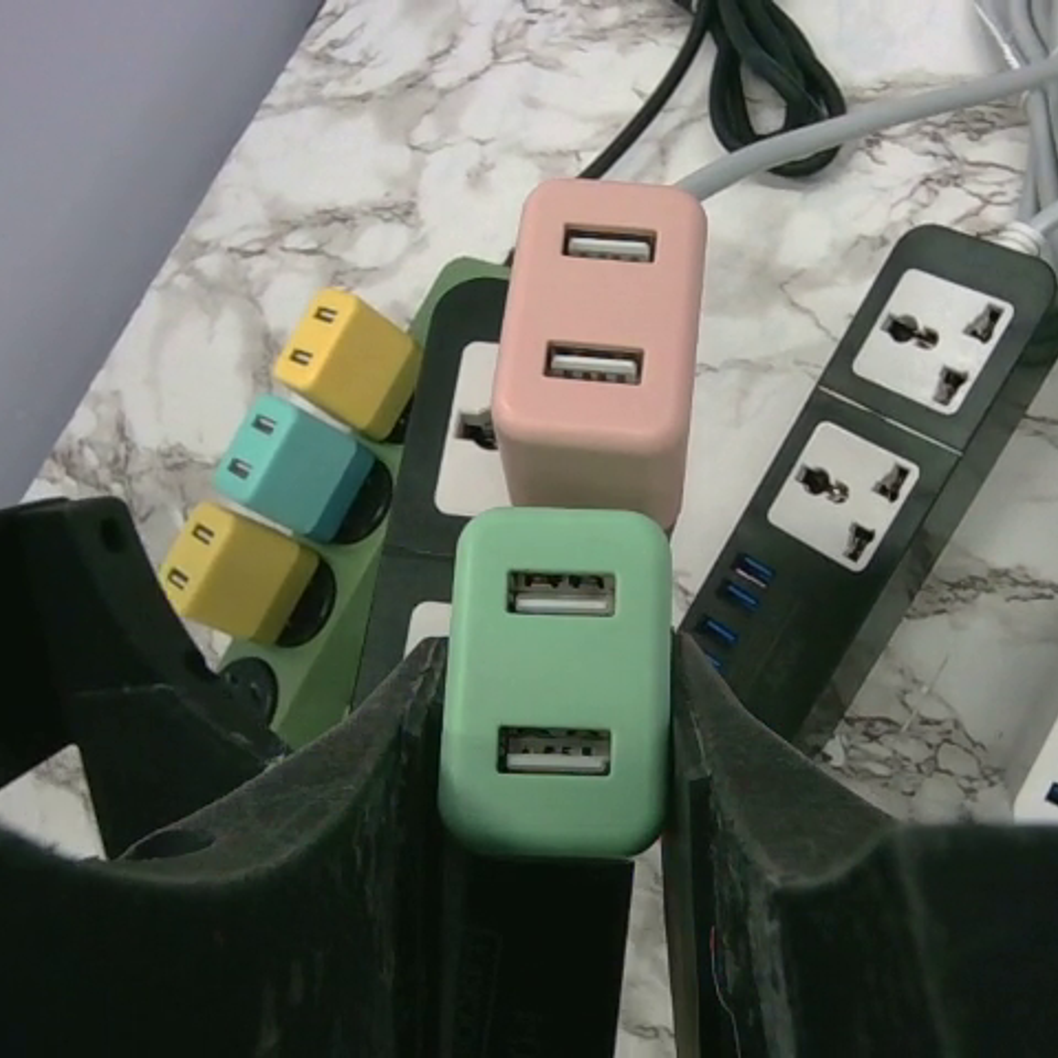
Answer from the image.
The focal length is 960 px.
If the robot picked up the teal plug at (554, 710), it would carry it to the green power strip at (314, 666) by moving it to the left in the frame.
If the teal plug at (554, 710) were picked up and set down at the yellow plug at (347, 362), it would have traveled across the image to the left.
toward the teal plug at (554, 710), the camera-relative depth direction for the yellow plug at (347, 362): closer
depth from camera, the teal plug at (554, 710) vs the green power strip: closer
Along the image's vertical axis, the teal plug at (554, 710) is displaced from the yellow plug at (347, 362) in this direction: down.
